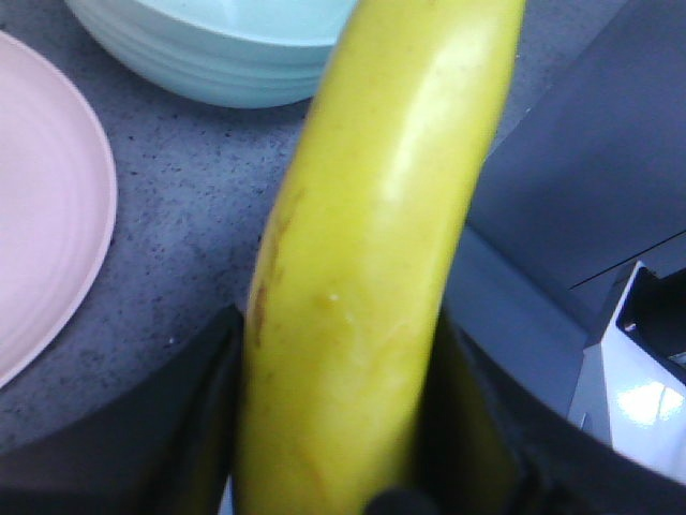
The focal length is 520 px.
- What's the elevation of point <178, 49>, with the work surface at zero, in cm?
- It's 7.7 cm up.
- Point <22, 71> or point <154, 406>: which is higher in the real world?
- Point <154, 406> is higher.
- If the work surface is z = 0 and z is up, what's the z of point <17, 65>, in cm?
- It's 2.1 cm up.
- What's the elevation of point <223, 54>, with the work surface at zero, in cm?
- Its height is 8.2 cm.
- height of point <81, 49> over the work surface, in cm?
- Its height is 0.0 cm.
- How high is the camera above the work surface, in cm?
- It's 24.5 cm up.
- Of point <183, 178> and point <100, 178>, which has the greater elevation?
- Point <100, 178> is higher.
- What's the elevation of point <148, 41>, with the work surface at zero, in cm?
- It's 7.3 cm up.
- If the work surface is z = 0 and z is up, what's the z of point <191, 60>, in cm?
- Its height is 7.2 cm.
